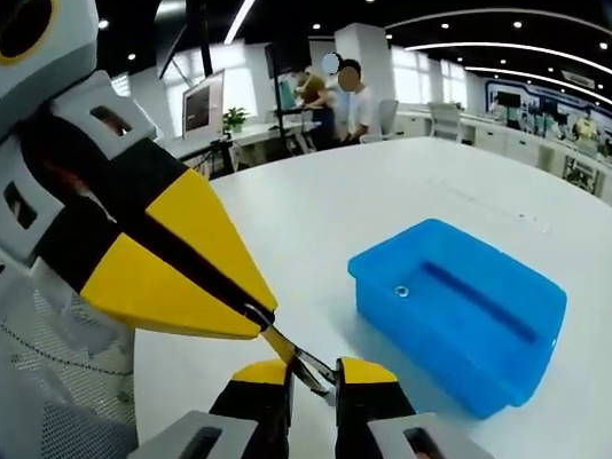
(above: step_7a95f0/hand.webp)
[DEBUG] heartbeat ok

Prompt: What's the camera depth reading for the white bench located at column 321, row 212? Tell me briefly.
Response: Roughly 16.1 inches.

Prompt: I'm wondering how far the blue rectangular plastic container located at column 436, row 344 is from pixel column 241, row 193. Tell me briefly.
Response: About 20.0 inches.

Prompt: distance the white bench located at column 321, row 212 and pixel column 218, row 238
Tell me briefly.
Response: Estimated: 13.8 inches.

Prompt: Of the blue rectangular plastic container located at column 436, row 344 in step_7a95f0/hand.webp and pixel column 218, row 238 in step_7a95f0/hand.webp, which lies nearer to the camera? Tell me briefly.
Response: That's pixel column 218, row 238 in step_7a95f0/hand.webp.

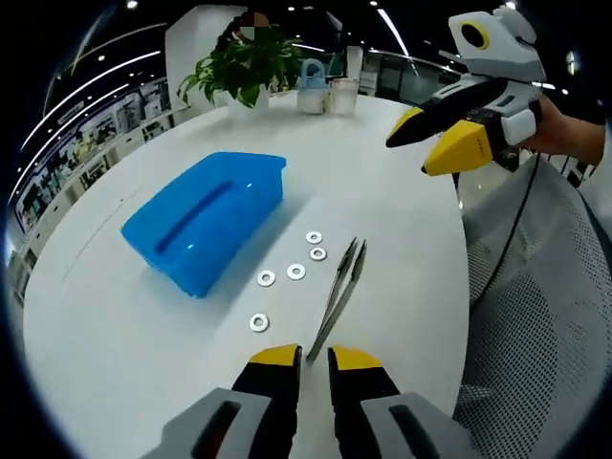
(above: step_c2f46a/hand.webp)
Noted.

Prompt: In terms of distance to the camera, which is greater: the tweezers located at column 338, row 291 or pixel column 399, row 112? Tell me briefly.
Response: Pixel column 399, row 112 is more distant.

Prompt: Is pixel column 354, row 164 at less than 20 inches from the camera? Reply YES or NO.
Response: YES.

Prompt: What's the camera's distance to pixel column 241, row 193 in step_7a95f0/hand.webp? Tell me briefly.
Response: I'd say 21.6 inches.

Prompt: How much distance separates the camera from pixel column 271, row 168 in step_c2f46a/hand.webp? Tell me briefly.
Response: Close to 8.7 inches.

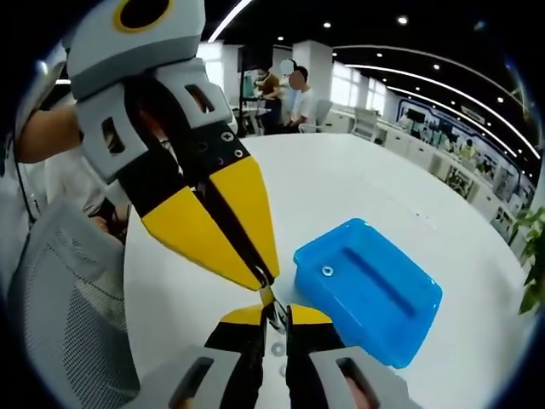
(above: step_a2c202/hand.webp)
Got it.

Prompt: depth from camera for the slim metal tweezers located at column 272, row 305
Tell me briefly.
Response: That's 3.3 inches.

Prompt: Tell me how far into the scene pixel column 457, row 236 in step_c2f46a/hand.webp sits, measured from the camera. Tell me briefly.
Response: It's 8.3 inches away.

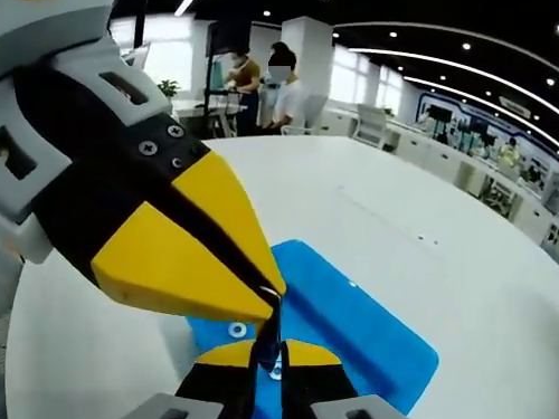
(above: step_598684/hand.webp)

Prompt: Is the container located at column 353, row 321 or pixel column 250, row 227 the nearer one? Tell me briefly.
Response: It's pixel column 250, row 227.

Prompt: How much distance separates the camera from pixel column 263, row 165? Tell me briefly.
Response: Depth: 22.4 inches.

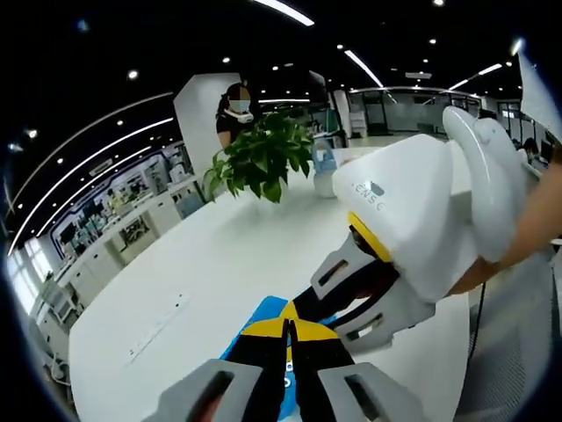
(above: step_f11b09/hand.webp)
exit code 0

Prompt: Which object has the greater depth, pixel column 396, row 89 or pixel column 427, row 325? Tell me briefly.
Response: The farther one is pixel column 396, row 89.

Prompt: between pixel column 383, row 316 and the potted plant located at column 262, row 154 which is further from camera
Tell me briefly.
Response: I think the potted plant located at column 262, row 154.

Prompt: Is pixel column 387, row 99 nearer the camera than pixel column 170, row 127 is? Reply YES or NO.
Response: NO.

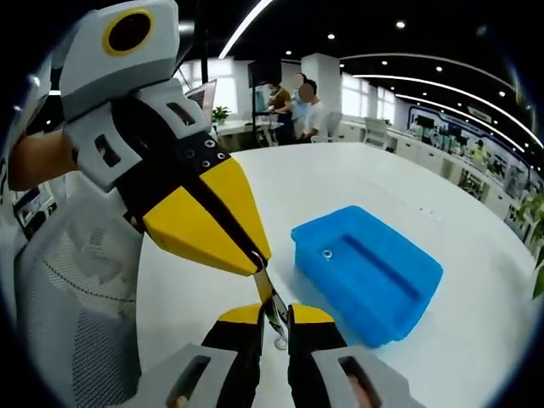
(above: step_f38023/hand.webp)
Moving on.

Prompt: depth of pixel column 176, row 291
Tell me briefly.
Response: Its depth is about 7.6 inches.

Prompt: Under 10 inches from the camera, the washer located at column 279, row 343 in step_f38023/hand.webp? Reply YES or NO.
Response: YES.

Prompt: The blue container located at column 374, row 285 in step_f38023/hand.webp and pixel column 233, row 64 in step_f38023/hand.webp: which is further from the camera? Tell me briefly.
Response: I think pixel column 233, row 64 in step_f38023/hand.webp.

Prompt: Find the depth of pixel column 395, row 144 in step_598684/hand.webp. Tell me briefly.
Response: Roughly 96.3 inches from the viewpoint.

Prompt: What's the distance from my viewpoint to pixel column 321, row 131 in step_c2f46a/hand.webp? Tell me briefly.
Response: Around 17.1 inches.

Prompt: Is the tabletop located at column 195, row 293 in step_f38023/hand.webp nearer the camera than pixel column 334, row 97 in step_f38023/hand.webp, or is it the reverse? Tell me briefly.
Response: Pretty sure it's the tabletop located at column 195, row 293 in step_f38023/hand.webp.

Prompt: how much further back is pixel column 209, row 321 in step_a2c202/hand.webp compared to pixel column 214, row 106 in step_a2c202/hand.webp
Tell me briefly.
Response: 3.8 inches more distance.

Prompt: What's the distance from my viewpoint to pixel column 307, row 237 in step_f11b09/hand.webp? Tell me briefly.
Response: 19.5 inches from the camera.

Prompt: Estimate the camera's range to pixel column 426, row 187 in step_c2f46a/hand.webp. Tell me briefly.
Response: Maybe 11.1 inches.

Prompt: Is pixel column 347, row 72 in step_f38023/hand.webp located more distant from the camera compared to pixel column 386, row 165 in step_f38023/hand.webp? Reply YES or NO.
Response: YES.

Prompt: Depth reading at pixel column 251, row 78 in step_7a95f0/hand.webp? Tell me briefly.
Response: Pixel column 251, row 78 in step_7a95f0/hand.webp sits about 136.0 inches away.

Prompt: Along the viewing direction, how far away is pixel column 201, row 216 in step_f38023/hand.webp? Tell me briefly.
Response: Roughly 2.5 inches from the viewpoint.

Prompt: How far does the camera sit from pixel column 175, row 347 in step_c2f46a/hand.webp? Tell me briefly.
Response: It's roughly 4.9 inches from the lens.

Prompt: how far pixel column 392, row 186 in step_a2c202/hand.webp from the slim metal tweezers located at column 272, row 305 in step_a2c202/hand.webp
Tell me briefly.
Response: I get 21.2 inches.

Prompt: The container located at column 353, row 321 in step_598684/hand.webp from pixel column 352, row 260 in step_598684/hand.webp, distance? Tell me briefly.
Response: 4.8 inches

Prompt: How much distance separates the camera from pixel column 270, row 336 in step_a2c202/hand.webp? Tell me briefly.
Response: Around 6.3 inches.

